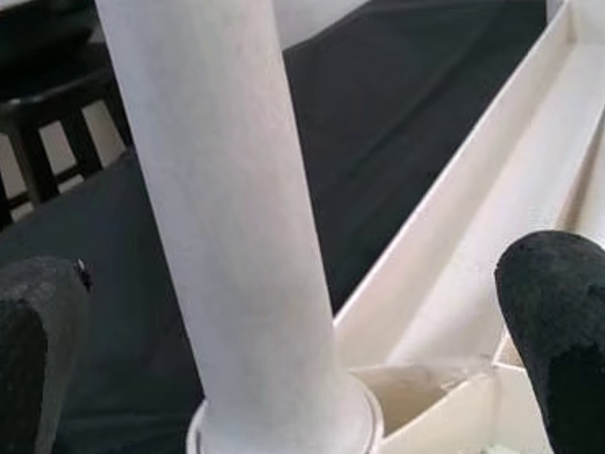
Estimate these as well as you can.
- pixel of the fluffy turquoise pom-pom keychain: Fluffy turquoise pom-pom keychain not visible
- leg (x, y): (192, 141)
